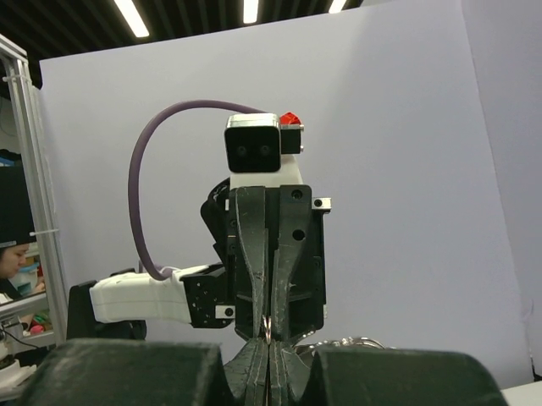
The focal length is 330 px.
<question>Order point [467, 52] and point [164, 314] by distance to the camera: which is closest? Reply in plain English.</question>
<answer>It's point [164, 314].</answer>
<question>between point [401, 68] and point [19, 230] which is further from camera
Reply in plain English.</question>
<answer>Point [19, 230] sits farther back.</answer>
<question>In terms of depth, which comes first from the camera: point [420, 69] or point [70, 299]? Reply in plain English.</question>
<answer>It's point [70, 299].</answer>
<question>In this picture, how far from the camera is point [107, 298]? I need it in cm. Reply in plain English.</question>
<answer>It's about 43.4 centimeters away.</answer>
